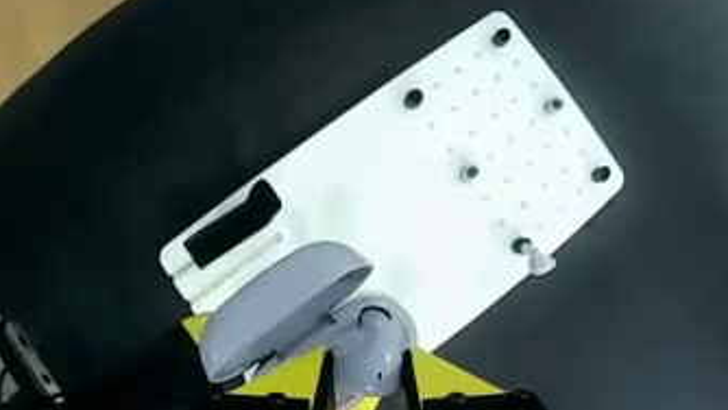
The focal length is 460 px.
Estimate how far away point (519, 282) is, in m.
0.304
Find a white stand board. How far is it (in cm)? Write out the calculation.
Position in the image: (380, 184)
Opposite edges: (327, 128), (468, 323)
Size in the image = √((468 - 327)² + (323 - 128)²) = 241 px
Real size ≈ 15.7 cm
Depth = focal length × real size / size in the image = 460 × 15.7 / 241 = 30.0 cm
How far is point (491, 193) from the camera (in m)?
0.301
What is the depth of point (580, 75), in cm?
32.2
